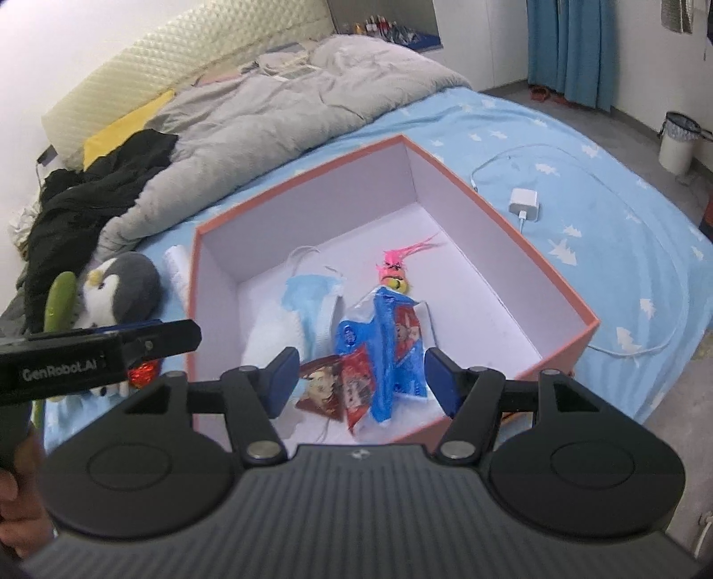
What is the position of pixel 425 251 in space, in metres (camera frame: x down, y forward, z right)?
(-0.031, 0.414, 0.080)

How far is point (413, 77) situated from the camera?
745 mm

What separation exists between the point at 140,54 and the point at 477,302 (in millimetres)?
1969

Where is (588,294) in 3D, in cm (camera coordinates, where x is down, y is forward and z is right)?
(2.1, 31.1, 25.5)

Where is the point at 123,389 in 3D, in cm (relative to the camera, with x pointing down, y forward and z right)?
(16.7, 37.2, -35.1)

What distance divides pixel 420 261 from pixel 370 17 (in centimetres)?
185.5

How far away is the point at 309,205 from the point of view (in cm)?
43.0

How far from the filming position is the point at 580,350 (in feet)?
0.639

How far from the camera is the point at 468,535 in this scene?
3.5 cm

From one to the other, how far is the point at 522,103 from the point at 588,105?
43.7cm

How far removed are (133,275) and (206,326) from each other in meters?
0.233

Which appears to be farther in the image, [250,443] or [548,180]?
[548,180]

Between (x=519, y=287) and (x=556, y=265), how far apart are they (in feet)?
0.380

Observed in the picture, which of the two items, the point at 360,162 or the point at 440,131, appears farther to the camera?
the point at 440,131

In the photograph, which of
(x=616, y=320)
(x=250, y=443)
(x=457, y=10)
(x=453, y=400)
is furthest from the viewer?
(x=457, y=10)

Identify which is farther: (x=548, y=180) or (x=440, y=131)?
(x=440, y=131)

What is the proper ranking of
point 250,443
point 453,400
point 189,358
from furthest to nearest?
point 189,358, point 453,400, point 250,443

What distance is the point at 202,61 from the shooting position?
4.436 feet

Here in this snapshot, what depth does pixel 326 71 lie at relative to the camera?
871 millimetres

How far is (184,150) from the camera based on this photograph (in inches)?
27.81

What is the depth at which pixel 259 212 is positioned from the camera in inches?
16.09

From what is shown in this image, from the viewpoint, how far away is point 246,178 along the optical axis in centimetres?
62.2

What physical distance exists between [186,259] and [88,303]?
193 mm
